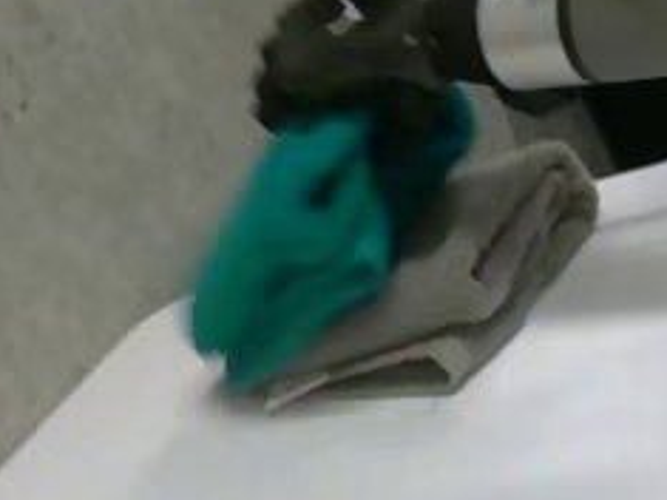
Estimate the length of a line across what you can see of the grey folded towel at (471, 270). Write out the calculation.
Physical size: about 19.8 cm
Opposite edges: (358, 393), (576, 158)
Size in the image = sqrt((576 - 358)^2 + (393 - 158)^2) = 321 px
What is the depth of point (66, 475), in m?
0.74
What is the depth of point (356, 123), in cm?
59.6
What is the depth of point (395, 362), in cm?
62.6
